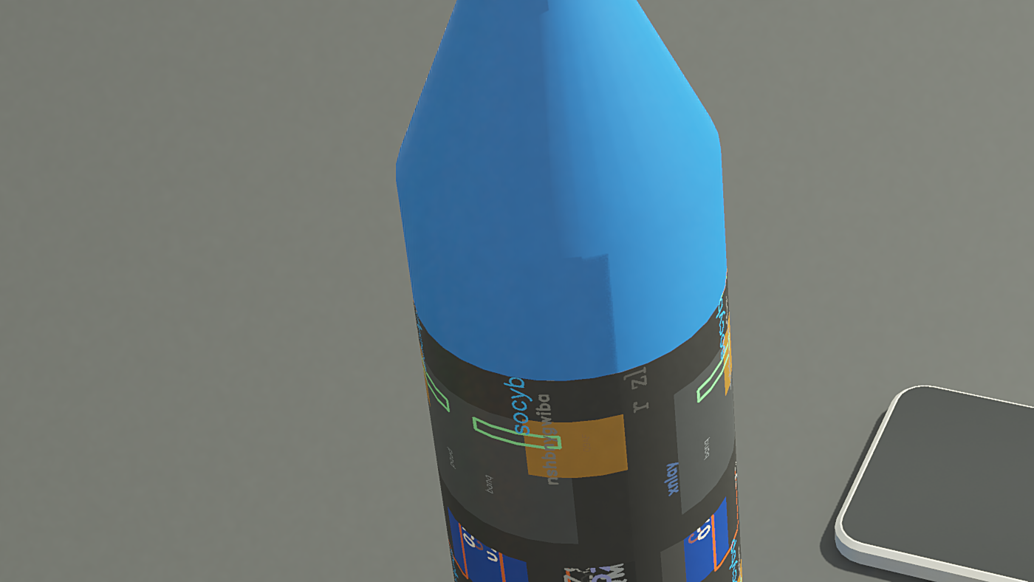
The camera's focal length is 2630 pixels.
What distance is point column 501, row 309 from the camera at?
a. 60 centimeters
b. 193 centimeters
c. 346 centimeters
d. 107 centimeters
a.
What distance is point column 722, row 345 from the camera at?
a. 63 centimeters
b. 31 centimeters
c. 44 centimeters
a.
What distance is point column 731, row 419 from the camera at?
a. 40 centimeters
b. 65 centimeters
b.
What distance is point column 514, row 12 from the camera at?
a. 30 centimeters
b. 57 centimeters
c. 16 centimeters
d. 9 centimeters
b.
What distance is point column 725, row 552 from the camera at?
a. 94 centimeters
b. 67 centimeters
b.
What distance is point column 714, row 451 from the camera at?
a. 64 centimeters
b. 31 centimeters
a.
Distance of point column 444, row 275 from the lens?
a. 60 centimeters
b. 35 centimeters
a.
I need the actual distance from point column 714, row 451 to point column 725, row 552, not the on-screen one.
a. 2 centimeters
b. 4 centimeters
b.
